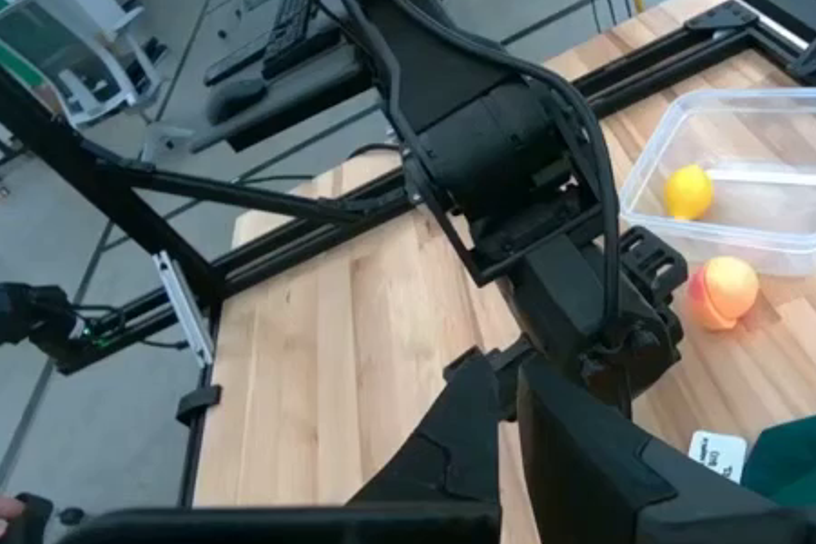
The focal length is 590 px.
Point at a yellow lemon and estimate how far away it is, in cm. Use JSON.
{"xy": [689, 184], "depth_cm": 52.1}
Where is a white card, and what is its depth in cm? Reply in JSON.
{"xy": [718, 450], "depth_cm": 40.7}
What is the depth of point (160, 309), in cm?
83.0
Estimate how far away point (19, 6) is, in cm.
306.8
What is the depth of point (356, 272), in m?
0.714
